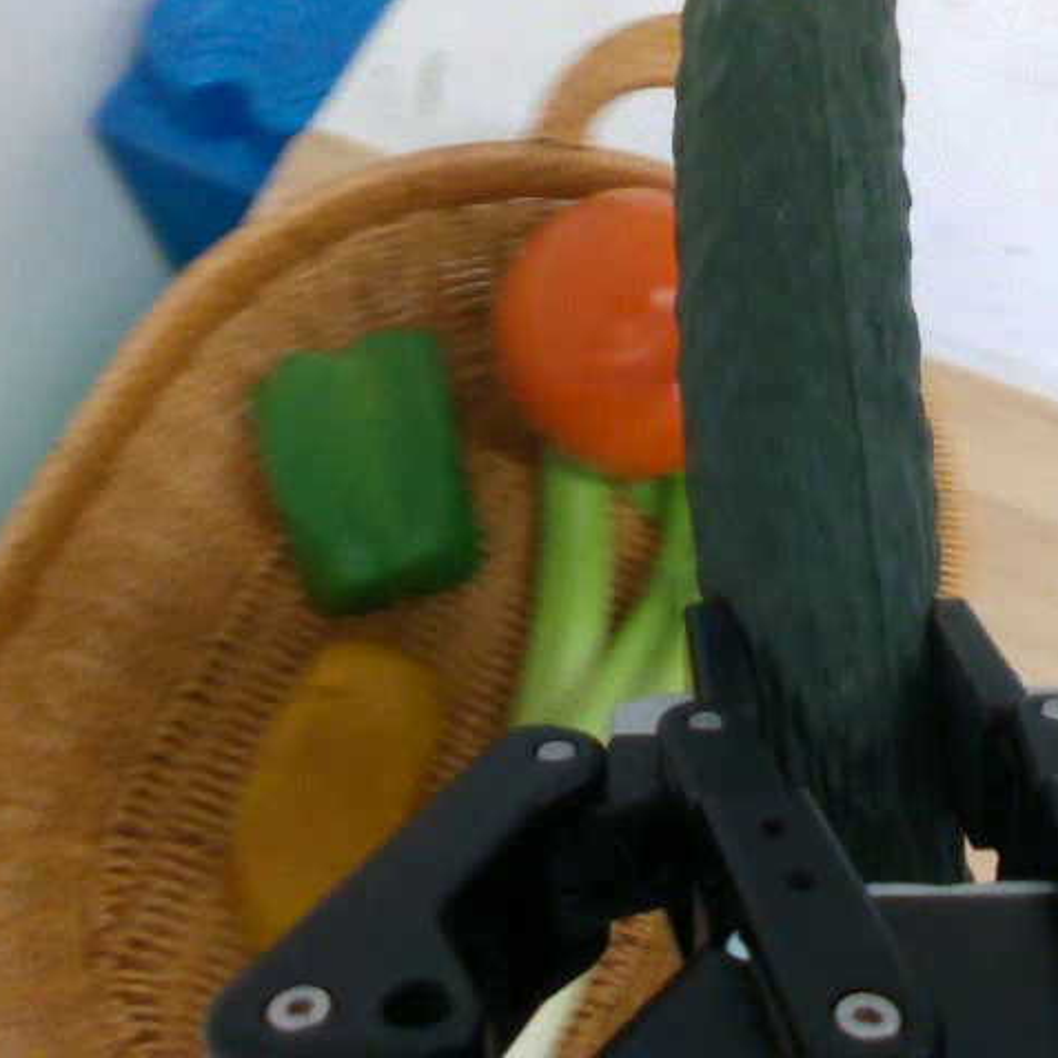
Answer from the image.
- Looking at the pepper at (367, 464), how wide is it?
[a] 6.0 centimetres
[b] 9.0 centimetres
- a
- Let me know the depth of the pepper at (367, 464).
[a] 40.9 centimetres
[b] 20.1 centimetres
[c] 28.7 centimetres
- a
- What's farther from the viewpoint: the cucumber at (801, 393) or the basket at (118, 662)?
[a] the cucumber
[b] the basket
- b
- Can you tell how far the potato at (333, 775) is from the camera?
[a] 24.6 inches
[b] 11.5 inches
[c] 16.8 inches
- c
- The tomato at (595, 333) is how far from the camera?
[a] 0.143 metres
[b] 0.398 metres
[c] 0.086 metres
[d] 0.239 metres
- b
